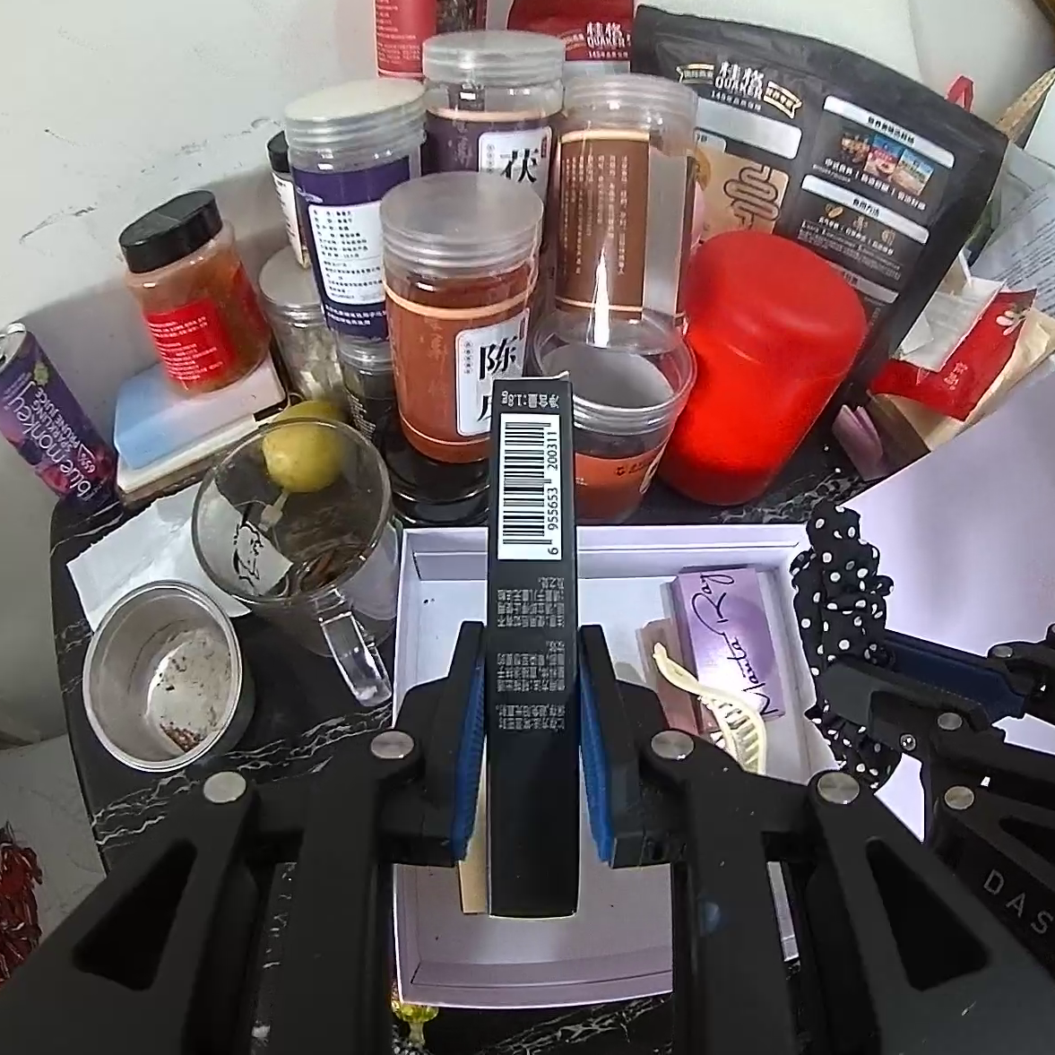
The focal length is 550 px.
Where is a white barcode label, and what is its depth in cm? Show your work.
Pixel: (530, 445)
Opposite edges: (529, 414), (529, 559)
Apparent size = 559 − 414 = 145 px
True size ≈ 3.1 cm
Distance = focal length × true size ÷ apparent size = 550 × 3.1 ÷ 145 = 11.8 cm
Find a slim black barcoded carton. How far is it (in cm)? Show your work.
Pixel: (530, 644)
Opposite edges: (485, 648), (575, 647)
Apparent size = √((575 − 485)² + (648 − 647)²) = 90 px
True size ≈ 1.7 cm
Distance = focal length × true size ÷ apparent size = 550 × 1.7 ÷ 90 = 10.4 cm
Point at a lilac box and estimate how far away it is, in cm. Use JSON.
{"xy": [719, 611], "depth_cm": 28.5}
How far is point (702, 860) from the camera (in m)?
0.054
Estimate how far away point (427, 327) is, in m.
0.188
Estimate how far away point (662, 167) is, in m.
0.183
